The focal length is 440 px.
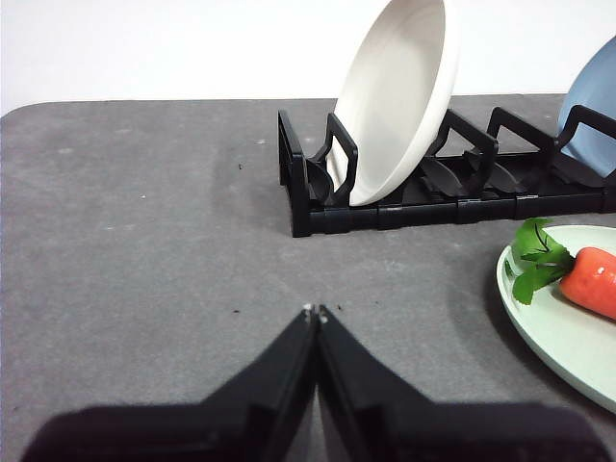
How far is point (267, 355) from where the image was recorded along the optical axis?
3.83 inches

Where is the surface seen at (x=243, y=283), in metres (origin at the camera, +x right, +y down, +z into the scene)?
(-0.053, 0.039, 0.327)

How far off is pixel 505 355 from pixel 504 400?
0.04 metres

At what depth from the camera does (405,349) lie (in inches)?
10.93

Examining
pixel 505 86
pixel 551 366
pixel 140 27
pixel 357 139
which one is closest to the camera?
pixel 551 366

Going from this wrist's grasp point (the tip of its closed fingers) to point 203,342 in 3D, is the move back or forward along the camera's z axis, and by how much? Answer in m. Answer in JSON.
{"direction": "forward", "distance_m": 0.145}

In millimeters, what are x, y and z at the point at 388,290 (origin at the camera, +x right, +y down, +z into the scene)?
(55, 44, 326)

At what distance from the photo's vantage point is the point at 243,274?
0.34m

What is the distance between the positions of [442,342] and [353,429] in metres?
0.23

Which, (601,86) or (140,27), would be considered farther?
(140,27)

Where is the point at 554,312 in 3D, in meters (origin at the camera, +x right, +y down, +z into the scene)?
(0.167, 0.056, 0.306)

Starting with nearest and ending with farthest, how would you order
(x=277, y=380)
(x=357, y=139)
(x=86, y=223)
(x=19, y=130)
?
(x=277, y=380), (x=86, y=223), (x=357, y=139), (x=19, y=130)

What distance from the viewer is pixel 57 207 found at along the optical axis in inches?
16.13

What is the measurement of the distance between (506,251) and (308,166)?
0.713ft

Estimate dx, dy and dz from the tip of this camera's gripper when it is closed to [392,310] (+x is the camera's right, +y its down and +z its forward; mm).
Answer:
(54, 29, 175)

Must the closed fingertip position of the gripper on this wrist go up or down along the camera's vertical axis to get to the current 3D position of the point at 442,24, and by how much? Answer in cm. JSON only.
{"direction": "up", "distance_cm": 18.4}

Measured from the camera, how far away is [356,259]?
35.8 cm

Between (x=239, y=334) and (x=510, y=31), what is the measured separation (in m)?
0.73

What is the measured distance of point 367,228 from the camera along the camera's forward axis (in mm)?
397

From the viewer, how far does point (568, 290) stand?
0.31 m

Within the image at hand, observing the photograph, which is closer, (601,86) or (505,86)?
(601,86)

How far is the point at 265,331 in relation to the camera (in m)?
0.29

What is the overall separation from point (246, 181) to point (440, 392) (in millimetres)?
302

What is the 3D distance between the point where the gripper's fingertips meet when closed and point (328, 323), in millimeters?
18

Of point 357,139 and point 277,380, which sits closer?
point 277,380

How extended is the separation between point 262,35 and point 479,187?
0.45 metres

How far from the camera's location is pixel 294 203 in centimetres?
37.5
